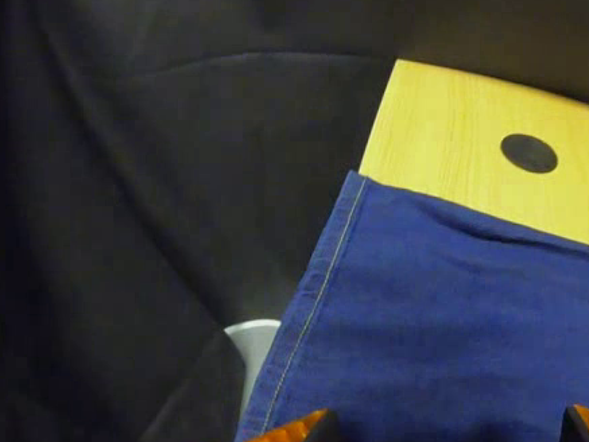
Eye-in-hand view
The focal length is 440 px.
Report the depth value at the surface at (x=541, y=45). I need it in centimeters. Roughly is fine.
Close to 39cm.
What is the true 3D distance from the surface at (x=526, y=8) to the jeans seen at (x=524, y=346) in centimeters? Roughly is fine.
Straight line: 38cm.
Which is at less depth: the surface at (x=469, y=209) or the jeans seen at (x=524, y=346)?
the jeans seen at (x=524, y=346)
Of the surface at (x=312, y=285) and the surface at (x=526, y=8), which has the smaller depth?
The surface at (x=312, y=285) is the nearer one.
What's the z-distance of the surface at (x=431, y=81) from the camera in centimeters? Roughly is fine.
Maybe 46cm.
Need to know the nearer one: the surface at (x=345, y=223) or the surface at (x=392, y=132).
I'd say the surface at (x=345, y=223).
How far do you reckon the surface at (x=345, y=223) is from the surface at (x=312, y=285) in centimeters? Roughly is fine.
About 6cm, straight-line.
